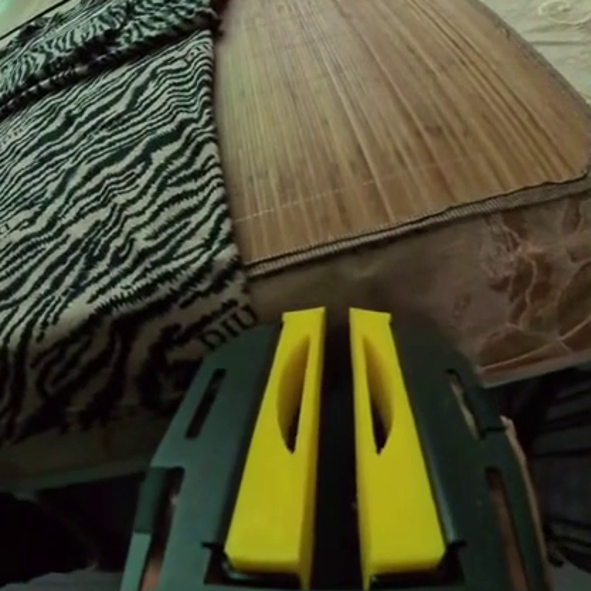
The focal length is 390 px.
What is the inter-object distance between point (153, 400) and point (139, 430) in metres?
0.04

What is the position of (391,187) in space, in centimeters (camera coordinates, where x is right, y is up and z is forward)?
(5.9, 6.8, 23.7)

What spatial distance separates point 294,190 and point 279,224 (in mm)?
28

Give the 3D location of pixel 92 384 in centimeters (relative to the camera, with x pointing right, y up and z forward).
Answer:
(-14.1, -5.8, 24.9)

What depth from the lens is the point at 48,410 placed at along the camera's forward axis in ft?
0.85

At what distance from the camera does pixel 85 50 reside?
40.4 cm

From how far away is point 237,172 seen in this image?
275 millimetres

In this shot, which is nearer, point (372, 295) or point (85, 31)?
point (372, 295)

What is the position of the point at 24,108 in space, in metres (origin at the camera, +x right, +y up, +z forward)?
(-0.339, 0.234, 0.399)

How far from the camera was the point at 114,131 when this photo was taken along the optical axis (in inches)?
12.81

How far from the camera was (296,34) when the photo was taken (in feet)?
1.15

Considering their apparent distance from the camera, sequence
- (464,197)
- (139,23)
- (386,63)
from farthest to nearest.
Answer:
(139,23)
(386,63)
(464,197)

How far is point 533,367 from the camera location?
0.25 meters

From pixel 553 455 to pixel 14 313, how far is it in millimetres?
683

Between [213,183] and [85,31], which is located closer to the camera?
[213,183]

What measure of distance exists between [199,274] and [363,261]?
9.7 cm

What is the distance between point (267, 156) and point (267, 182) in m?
0.03

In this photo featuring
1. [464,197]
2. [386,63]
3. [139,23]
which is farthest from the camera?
[139,23]

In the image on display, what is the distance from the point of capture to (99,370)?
24.5cm

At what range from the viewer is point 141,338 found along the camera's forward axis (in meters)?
0.24

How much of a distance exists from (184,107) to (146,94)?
0.07 metres

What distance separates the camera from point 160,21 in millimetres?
406

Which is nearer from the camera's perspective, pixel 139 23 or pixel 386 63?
pixel 386 63
